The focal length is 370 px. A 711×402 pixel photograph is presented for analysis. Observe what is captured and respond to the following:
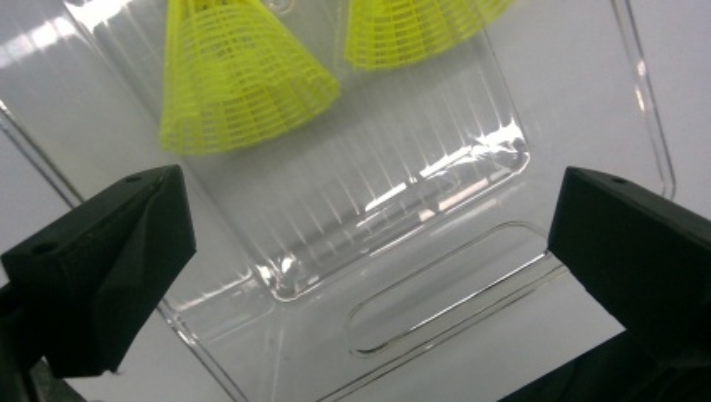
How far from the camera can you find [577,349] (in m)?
0.20

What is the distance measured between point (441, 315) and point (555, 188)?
0.10m

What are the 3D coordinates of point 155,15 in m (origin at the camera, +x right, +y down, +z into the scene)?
(-0.086, -0.079, 0.154)

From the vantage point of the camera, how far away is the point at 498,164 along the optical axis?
19.2 cm

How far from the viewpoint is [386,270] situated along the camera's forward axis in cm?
17.9

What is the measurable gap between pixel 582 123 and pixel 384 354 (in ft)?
0.55

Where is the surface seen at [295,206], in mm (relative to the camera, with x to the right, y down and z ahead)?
(-28, 3, 174)

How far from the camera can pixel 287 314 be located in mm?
174

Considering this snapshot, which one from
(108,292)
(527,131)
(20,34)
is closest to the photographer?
(108,292)

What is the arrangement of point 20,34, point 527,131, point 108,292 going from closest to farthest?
point 108,292, point 20,34, point 527,131

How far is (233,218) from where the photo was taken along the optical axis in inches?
6.67

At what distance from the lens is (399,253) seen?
18.0 cm

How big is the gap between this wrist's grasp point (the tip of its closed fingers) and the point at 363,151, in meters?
0.07

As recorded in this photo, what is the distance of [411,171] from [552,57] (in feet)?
0.35

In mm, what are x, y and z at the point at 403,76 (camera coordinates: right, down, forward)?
(24, -62, 180)

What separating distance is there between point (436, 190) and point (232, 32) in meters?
0.12

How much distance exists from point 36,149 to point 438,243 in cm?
18.2

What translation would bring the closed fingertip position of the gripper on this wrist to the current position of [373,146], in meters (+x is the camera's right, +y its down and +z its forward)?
(0.004, -0.022, 0.070)

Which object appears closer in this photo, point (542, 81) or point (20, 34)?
point (20, 34)

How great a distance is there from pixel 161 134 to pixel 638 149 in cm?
25.7

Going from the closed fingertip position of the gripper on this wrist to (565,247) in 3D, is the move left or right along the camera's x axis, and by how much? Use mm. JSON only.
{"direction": "right", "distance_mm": 47}

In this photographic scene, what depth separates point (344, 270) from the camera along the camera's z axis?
0.18m

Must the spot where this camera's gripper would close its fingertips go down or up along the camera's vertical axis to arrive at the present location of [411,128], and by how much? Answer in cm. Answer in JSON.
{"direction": "up", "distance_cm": 3.2}

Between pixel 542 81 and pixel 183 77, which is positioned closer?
pixel 183 77

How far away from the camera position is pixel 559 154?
20.1 centimetres

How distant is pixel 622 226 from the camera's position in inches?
2.86
